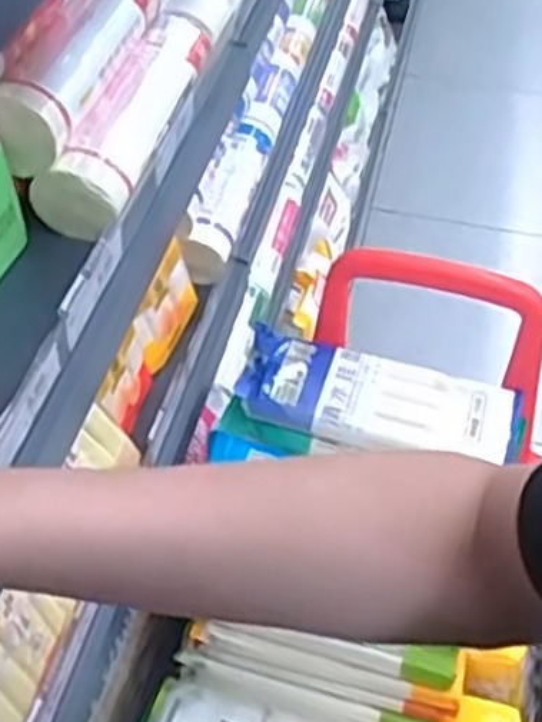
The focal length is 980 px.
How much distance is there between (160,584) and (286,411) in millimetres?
612

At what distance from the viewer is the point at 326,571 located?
1.369 ft

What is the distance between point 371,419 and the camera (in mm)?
999

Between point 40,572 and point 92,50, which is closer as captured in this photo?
point 40,572

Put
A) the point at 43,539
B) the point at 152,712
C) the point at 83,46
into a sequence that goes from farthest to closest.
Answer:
the point at 152,712 → the point at 83,46 → the point at 43,539

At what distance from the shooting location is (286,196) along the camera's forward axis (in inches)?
66.13

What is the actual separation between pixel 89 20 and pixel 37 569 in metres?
0.503

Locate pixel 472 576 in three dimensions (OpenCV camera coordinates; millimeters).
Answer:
(81, 86, 414)

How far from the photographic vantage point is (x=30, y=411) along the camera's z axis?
627 millimetres

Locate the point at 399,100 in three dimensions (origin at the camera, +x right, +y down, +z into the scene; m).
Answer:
(0.377, -0.756, 2.790)

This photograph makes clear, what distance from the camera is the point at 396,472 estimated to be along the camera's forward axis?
0.422m

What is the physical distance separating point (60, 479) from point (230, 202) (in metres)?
0.814

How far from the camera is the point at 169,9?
860mm

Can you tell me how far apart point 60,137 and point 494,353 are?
1.310m

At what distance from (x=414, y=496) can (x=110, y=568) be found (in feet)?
0.414

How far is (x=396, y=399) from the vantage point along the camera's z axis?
101.6cm

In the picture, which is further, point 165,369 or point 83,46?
point 165,369

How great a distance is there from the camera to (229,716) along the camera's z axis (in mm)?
962

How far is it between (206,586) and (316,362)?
647 millimetres

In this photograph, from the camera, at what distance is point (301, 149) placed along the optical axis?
1.768 m

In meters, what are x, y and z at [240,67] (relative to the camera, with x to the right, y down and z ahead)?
(-0.032, -0.312, 1.016)

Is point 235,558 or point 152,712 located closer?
point 235,558

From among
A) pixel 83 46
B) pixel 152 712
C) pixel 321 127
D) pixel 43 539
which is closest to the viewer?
pixel 43 539
